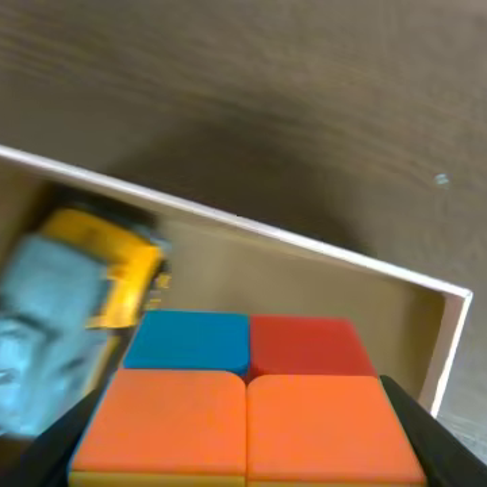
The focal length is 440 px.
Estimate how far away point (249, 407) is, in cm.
7.4
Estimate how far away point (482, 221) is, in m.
0.234
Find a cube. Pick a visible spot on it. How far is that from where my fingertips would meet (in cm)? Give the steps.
Where the fingertips would meet: pixel (232, 403), depth ≈ 9.5 cm
Cube: pixel (328, 440), depth ≈ 6.8 cm
Ahead = object depth - fingertip depth = 6.8 - 9.5 = -2.7 cm
Right of the fingertips ≈ 1.5 cm
Down from the fingertips ≈ -0.4 cm
Total distance = √(ahead² + right² + down²) = √((-2.7)² + 1.5² + (-0.4)²) = 3.1 cm
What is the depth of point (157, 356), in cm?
8.6
